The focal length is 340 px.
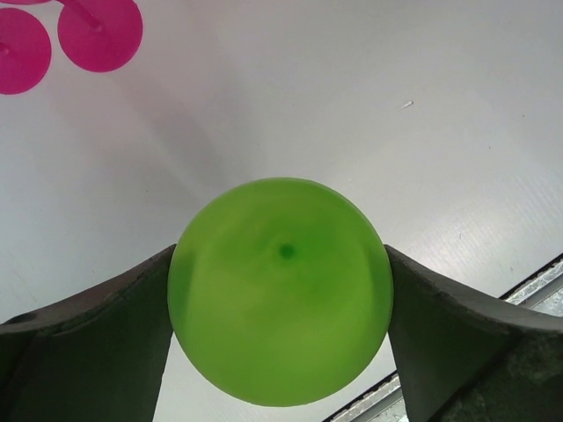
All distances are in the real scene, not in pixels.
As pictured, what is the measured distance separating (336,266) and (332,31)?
244 mm

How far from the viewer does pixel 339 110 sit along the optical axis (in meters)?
0.289

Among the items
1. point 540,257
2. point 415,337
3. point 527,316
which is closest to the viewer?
point 527,316

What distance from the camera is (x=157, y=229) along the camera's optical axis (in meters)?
0.296

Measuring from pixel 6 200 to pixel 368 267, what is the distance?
1.087 feet

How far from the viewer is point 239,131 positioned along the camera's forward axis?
0.961 feet

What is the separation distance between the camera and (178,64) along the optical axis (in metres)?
0.294

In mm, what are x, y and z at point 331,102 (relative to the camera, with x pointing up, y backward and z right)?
(93, -290, 40)

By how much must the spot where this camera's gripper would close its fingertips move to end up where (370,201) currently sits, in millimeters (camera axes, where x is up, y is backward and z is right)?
(27, -140, 75)

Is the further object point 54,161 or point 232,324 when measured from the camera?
point 54,161

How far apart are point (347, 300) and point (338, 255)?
1.6 centimetres

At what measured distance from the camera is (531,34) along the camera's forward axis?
28.3 centimetres

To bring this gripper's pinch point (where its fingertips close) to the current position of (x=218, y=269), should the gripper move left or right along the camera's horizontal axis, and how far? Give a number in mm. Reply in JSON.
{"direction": "left", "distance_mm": 21}

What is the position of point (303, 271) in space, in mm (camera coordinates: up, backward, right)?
(-20, -117, 6)

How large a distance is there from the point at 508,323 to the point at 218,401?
0.951 ft

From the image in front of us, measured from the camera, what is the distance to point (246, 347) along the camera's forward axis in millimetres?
121

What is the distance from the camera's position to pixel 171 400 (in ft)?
0.978

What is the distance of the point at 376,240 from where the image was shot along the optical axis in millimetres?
123

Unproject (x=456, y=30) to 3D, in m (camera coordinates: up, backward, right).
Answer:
(0.153, -0.285, 0.145)

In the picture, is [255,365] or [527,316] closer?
[527,316]

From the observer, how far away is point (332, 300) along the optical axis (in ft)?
0.386

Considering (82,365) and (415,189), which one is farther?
(415,189)

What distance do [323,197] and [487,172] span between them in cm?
22.9

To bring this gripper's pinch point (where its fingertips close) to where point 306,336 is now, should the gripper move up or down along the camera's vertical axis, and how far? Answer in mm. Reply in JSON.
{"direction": "down", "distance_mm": 25}

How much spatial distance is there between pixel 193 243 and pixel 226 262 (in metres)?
0.015

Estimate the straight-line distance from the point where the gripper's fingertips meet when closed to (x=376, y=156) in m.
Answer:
0.173

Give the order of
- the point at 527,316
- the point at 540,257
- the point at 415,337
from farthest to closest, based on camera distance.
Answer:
1. the point at 540,257
2. the point at 415,337
3. the point at 527,316
